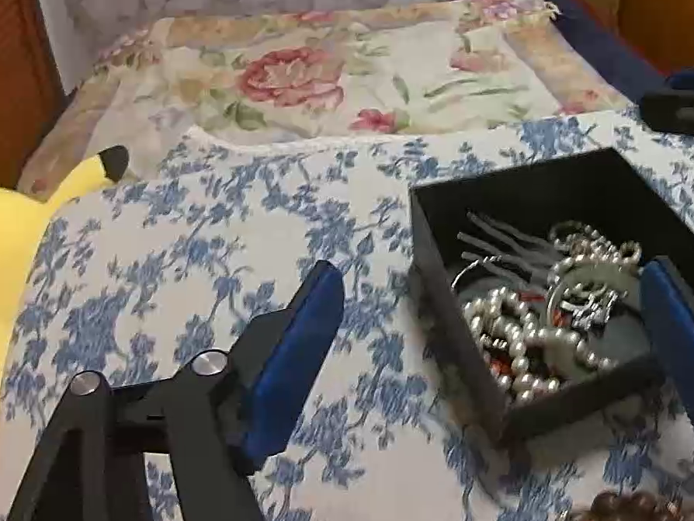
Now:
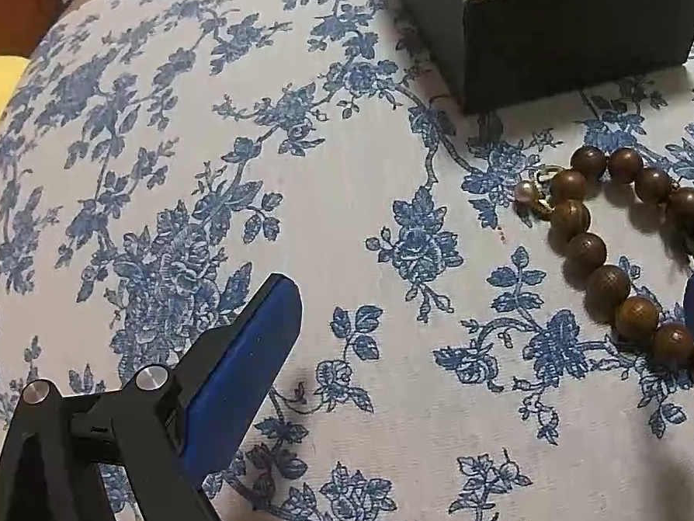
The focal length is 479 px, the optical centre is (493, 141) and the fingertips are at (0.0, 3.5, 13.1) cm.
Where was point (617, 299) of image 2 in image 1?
out of view
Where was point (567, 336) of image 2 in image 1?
out of view
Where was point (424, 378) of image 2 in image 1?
out of view
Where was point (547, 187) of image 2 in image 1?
out of view
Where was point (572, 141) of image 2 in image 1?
[594, 472]
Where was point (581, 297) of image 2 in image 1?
out of view
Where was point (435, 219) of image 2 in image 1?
out of view
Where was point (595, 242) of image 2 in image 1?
out of view
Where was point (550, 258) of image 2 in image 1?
out of view
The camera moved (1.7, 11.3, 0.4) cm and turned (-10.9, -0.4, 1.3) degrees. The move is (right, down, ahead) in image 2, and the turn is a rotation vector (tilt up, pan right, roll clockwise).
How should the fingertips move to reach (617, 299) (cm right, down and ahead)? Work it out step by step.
Same point in image 1: out of view, so can't triangulate
Estimated depth ~ 14.0 cm
Right of the camera ~ 3.9 cm
Down from the camera ~ 4.9 cm
From the fingertips = (right, down, depth) - fingertips = (3.9, 4.9, 14.0) - (0.0, 3.5, 13.1) = (3.9, 1.4, 0.9) cm
Would closing now pinch that exact spot? maybe
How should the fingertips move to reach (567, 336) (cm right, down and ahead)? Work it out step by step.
Same point in image 1: out of view, so can't triangulate
Estimated depth ~ 13.8 cm
Right of the camera ~ 2.3 cm
Down from the camera ~ 6.0 cm
From the fingertips = (right, down, depth) - fingertips = (2.3, 6.0, 13.8) - (0.0, 3.5, 13.1) = (2.3, 2.5, 0.7) cm
Would closing now pinch that exact spot? no
